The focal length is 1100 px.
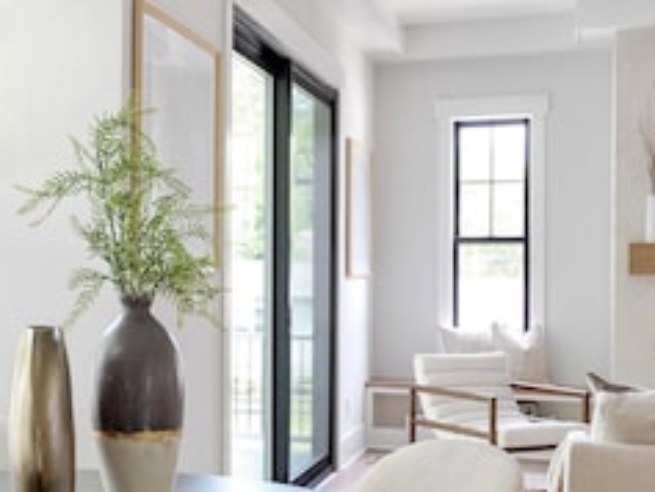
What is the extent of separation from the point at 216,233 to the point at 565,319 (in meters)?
4.40

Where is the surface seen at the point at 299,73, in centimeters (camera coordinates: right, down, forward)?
(-16, -91, 591)

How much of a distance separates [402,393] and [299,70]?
280 centimetres

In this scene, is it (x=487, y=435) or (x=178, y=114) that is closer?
(x=178, y=114)

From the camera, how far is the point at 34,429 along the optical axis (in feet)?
5.40

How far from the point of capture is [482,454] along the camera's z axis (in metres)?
2.23

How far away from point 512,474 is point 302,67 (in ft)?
13.2

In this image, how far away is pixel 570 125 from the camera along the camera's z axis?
7898mm

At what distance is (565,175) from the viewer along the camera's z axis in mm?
7897

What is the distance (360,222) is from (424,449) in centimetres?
503

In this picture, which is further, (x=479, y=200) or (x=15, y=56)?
(x=479, y=200)

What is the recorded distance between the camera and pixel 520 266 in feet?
26.1

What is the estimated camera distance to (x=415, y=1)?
7.26 m

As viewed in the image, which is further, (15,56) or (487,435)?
(487,435)

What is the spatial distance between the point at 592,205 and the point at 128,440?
641cm

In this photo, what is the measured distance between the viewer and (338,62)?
655 centimetres

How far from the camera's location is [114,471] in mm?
1851

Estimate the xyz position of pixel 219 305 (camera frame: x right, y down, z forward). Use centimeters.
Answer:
(-39, 21, 394)

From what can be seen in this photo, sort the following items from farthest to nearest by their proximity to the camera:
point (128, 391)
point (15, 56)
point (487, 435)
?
point (487, 435) > point (15, 56) > point (128, 391)

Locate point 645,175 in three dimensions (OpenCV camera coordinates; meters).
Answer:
(1.89, -0.42, 7.19)

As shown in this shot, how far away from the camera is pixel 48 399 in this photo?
5.46 ft

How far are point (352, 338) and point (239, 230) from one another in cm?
235

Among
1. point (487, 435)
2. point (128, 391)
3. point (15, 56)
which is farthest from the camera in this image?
point (487, 435)
